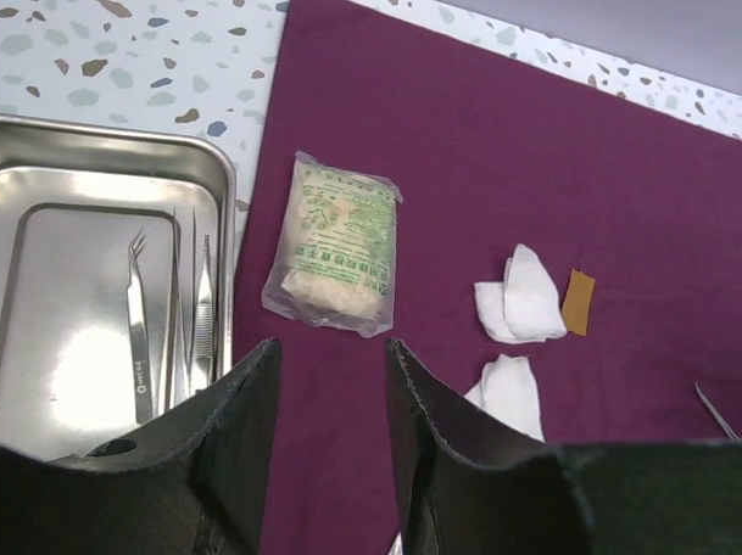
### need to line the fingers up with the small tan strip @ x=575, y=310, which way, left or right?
right

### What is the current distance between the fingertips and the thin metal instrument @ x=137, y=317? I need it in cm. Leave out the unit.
19.3

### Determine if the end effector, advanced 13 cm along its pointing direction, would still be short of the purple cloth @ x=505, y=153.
yes

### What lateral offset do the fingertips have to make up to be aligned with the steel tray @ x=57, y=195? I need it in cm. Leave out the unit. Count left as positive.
18.4

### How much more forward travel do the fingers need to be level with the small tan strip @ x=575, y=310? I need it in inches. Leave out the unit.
6.1

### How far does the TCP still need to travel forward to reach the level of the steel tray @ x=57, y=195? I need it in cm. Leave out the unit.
15.5

